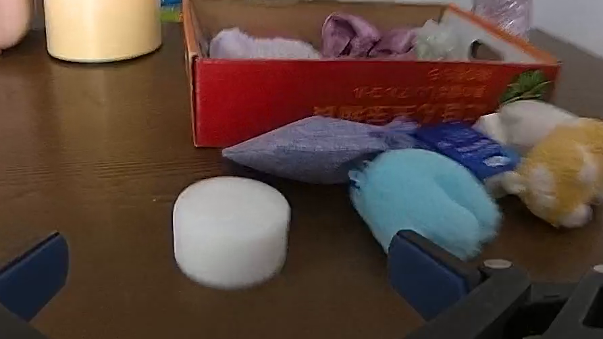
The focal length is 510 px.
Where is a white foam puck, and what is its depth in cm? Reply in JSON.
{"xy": [231, 229], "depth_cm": 24.0}
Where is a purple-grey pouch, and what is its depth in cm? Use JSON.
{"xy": [308, 145], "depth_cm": 29.1}
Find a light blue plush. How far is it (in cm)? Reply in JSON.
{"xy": [426, 199], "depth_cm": 26.1}
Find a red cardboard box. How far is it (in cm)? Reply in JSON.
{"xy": [369, 94], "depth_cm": 37.0}
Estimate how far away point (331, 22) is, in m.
0.530
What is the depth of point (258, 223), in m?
0.246
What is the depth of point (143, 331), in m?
0.215
